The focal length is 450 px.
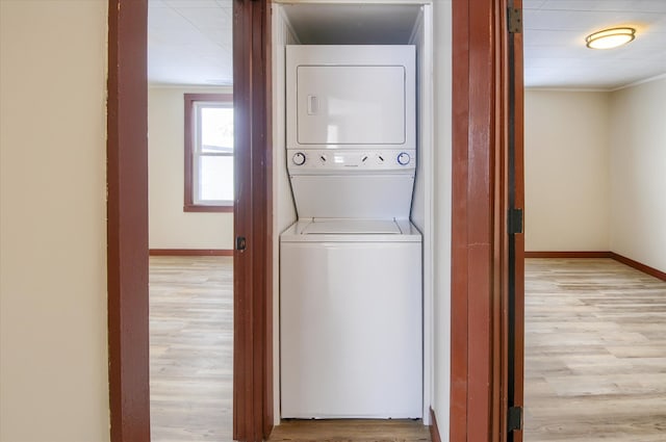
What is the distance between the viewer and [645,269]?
17.7 feet

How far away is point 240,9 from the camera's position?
191 cm

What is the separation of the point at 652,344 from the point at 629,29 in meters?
2.32

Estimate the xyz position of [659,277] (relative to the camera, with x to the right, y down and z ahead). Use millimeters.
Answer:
(3718, 640, 5133)

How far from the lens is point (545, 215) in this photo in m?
6.18

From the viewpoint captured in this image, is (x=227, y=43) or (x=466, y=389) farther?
(x=227, y=43)

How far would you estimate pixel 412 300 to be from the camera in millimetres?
2186

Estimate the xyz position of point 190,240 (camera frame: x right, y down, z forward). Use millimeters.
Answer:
(-2008, 280, 6367)

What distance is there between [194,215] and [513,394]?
5.49 m

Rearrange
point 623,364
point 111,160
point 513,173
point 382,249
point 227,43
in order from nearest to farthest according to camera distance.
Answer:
point 111,160 < point 513,173 < point 382,249 < point 623,364 < point 227,43

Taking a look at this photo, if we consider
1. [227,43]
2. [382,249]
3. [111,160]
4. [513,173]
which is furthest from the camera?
[227,43]

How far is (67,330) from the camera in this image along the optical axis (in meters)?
0.72

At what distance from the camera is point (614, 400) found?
2412mm

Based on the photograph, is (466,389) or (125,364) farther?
(466,389)

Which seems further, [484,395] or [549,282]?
[549,282]

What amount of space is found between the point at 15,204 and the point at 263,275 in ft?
4.49

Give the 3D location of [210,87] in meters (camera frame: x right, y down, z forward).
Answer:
(-1.66, -1.81, 6.12)

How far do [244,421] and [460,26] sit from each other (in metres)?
1.84

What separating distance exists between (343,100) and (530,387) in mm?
1934

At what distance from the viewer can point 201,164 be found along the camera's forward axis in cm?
628

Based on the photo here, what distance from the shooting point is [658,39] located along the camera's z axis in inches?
143

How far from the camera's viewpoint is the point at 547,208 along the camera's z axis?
20.3 ft

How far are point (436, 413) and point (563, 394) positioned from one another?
938 mm
